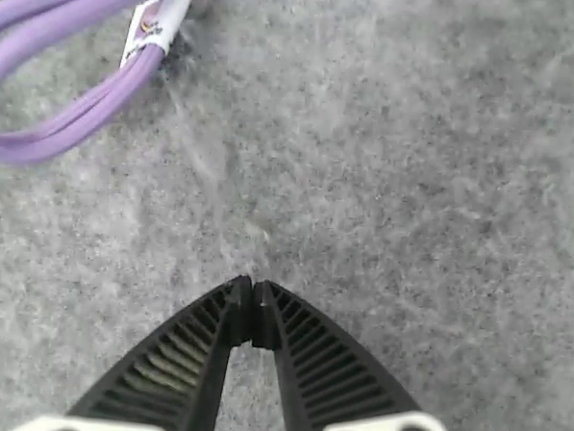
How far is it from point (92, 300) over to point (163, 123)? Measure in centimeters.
Approximately 6.2 cm

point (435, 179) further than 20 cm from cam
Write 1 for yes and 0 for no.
0

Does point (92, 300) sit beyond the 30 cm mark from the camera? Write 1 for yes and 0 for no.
0

